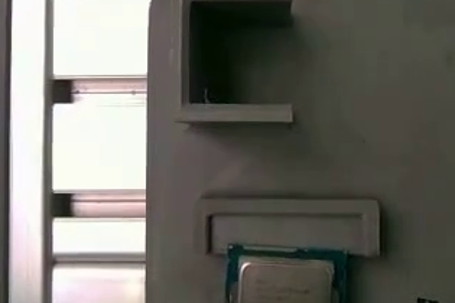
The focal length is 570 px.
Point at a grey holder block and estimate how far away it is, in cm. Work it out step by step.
Location: (343, 225)
Edges: (198, 225), (379, 228)
Size in the image = √((379 - 198)² + (228 - 225)²) = 181 px
Actual size ≈ 5.7 cm
Distance from the camera = focal length · actual size / size in the image = 570 · 5.7 / 181 = 18.0 cm
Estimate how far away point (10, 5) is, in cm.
20.6
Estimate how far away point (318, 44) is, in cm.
19.5
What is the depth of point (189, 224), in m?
0.19
